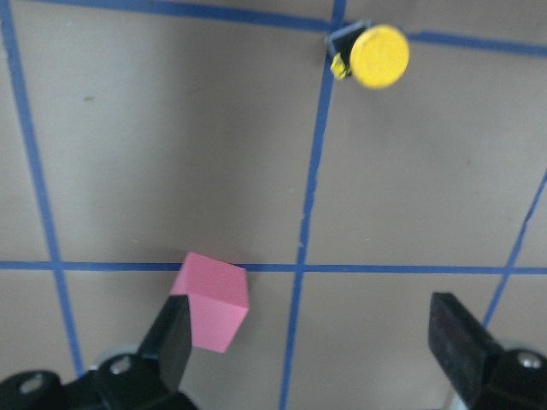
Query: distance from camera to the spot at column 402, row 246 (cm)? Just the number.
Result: 42.5
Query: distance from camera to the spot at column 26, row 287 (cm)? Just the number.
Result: 39.1
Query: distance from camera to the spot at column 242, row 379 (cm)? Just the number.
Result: 48.9
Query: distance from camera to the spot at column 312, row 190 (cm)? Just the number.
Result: 38.0
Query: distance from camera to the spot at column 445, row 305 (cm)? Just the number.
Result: 13.0
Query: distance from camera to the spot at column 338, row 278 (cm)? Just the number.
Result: 43.4
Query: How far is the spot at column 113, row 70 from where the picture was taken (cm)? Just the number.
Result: 30.9
